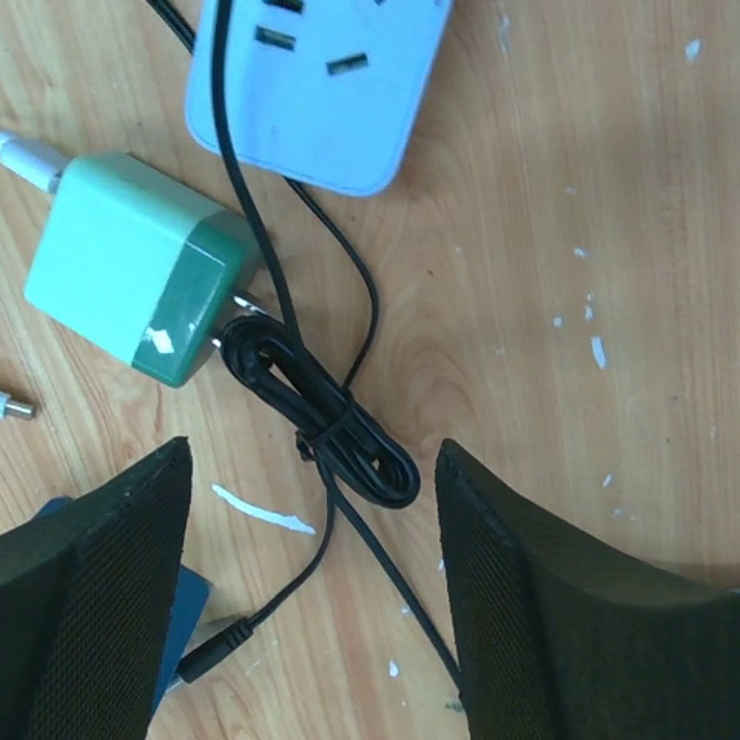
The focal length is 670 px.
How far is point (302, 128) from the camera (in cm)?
12.8
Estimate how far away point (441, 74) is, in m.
0.149
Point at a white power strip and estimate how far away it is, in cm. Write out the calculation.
Pixel: (329, 57)
Endpoints: (227, 97), (421, 97)
Size in pixels = 421 − 227 = 194 px
Actual size ≈ 3.7 cm
Depth = focal length × actual size ÷ size in pixels = 670 × 3.7 ÷ 194 = 12.8 cm
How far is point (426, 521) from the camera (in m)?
0.196
